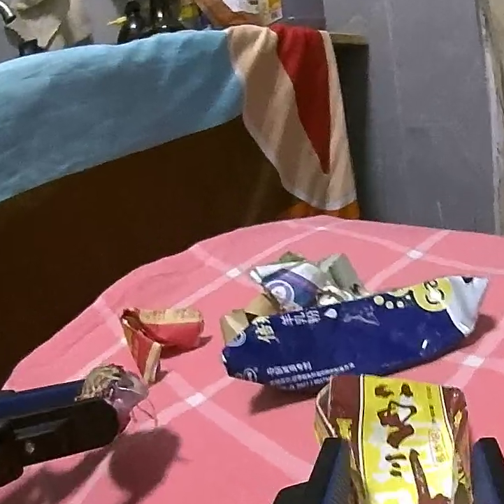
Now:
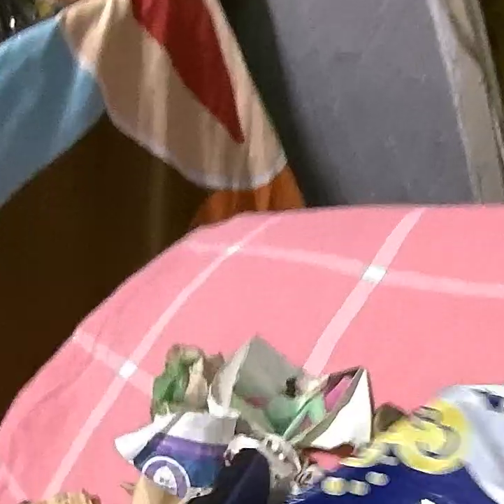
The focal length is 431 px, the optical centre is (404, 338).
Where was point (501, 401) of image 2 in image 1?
[474, 281]
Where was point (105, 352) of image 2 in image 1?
[216, 262]
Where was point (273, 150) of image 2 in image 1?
[348, 187]
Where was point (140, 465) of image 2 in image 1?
[264, 283]
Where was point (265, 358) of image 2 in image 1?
[346, 266]
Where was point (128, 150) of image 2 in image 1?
[250, 147]
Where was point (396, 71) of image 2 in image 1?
[454, 150]
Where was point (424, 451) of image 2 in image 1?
[431, 299]
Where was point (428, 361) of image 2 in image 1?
hidden
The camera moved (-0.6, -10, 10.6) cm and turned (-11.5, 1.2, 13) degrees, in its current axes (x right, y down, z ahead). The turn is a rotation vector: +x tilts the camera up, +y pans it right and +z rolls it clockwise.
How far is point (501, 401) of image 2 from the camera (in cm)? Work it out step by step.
In image 1: (474, 281)
Lens distortion: small
Without the rotation = (474, 281) rotated by (11.5, -1.2, -13) degrees = (443, 176)
Parallax in y = 176 - 401 = -225 px
Pixels from centre = 176 - 338 = -162 px
Depth = (focal length * move down - pixels from centre * move ahead) / parallax = (431 * (-10) - (-162) * 10.6) / (-225) = (-4310 - (-1717.2)) / (-225) = -2592.8 / (-225) = 11.5 cm
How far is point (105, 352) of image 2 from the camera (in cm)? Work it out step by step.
In image 1: (216, 262)
Lens distortion: too large to triangulate
Depth: about 21.2 cm
